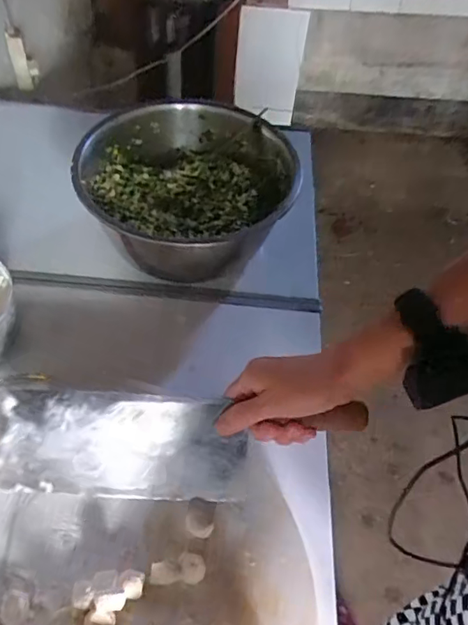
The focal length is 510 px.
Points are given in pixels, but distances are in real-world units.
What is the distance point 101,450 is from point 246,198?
363 mm

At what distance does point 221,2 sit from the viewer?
177.0 cm

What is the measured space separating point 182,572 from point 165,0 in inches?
74.61

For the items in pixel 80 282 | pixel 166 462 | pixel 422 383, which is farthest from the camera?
pixel 80 282

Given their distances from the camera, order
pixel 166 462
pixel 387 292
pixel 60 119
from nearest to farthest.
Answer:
pixel 166 462, pixel 60 119, pixel 387 292

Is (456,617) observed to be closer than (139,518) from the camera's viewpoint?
No

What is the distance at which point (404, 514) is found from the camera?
4.459 ft

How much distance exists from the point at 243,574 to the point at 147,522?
96 millimetres

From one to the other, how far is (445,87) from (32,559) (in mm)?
2605

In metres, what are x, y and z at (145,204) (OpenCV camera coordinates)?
(-0.112, -0.133, 0.647)

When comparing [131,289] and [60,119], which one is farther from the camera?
[60,119]

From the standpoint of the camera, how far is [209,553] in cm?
43.8

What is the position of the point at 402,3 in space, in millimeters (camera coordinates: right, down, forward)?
(486, -895, 1615)

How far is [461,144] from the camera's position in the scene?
2.433m

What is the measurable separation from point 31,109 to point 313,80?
198.0 centimetres

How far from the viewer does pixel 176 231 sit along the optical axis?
609mm

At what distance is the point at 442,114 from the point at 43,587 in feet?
8.622

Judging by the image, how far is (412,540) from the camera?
1.328 meters

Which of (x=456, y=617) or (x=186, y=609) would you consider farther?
(x=456, y=617)

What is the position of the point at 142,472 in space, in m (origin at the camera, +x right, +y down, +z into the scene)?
(-0.085, 0.147, 0.455)

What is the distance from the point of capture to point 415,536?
4.378ft

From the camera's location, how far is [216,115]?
72.0cm

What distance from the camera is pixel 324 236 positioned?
79.01 inches
